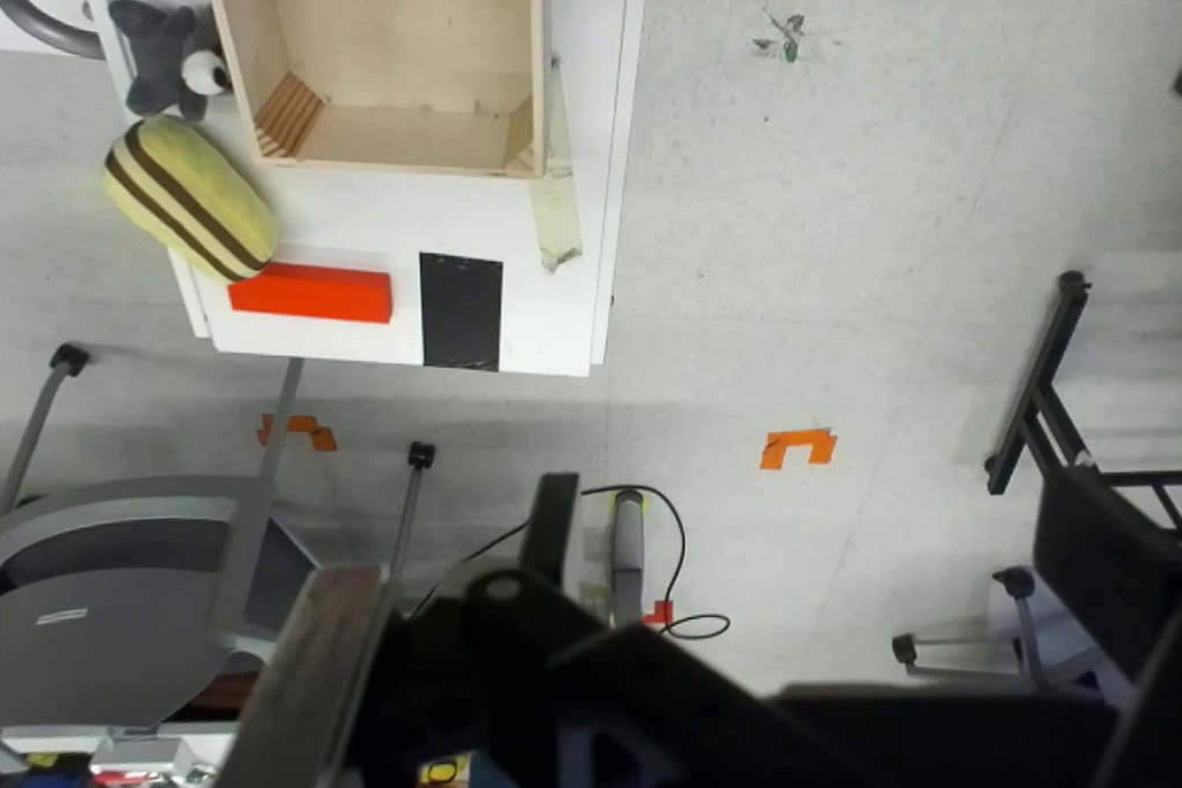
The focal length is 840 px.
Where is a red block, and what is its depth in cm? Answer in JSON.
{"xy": [293, 288], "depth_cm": 48.1}
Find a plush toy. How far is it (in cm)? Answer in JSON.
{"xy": [181, 72], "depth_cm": 38.3}
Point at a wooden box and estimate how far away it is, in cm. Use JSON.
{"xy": [380, 82], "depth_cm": 41.5}
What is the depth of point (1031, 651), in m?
1.96
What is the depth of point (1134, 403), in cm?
166.6
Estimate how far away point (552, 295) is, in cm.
50.7
